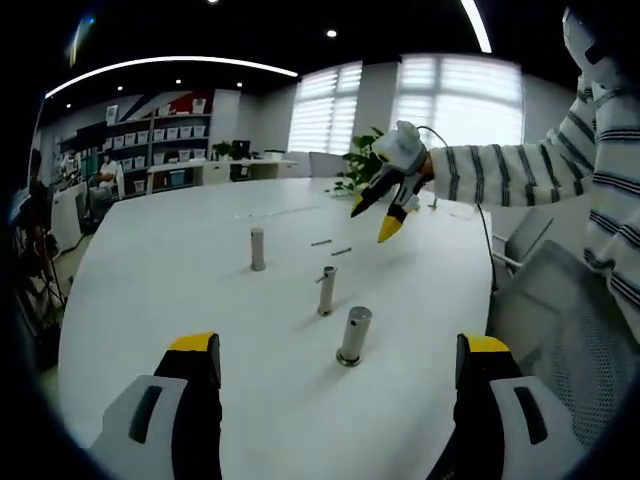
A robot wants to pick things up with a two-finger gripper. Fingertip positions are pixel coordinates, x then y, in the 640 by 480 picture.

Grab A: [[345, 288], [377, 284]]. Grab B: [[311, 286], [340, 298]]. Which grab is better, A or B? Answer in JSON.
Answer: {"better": "B", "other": "misses"}

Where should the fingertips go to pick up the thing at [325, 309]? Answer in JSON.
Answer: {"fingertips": [[310, 289], [338, 299]]}

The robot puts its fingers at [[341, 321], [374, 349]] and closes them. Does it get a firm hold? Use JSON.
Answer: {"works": true}

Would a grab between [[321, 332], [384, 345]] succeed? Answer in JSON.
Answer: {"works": true}

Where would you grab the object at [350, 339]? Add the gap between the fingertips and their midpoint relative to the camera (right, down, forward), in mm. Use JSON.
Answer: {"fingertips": [[335, 334], [371, 340]], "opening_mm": 34, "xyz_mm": [17, 84, 180]}

